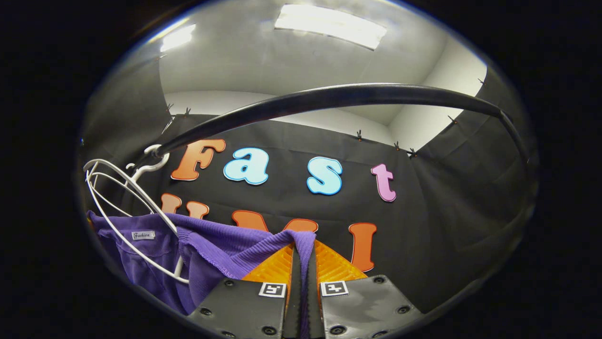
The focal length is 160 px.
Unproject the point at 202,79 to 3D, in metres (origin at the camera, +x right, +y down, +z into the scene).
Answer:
(-1.560, -1.630, 1.632)

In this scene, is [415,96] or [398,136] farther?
[398,136]

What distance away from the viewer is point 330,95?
9.1 cm

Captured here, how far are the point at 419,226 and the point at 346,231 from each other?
22.81 inches

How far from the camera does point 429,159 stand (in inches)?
37.90

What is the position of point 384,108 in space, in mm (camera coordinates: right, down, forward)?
(1471, -1239, 2235)

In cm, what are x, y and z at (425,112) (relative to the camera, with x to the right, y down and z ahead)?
(186.6, -98.6, 157.2)

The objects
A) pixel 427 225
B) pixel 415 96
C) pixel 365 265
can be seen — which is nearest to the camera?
pixel 415 96

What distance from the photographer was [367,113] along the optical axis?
242.0 centimetres

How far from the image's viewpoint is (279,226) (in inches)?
24.10

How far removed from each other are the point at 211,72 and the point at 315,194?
2.41m

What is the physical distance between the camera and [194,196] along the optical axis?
60.1cm

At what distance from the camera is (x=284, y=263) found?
0.09 metres

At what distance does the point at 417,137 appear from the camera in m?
1.74

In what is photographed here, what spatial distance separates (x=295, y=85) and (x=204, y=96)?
1.48 metres

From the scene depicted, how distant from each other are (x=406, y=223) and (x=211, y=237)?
0.99 meters

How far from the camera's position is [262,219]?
2.012 feet

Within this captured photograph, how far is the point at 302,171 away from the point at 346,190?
0.26m

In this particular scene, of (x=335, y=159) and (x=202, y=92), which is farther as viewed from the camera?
(x=202, y=92)

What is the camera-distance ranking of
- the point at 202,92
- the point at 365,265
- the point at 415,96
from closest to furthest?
the point at 415,96, the point at 365,265, the point at 202,92

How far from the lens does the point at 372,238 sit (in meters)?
0.65

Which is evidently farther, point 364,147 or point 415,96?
point 364,147

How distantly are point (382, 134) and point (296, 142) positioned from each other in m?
2.19
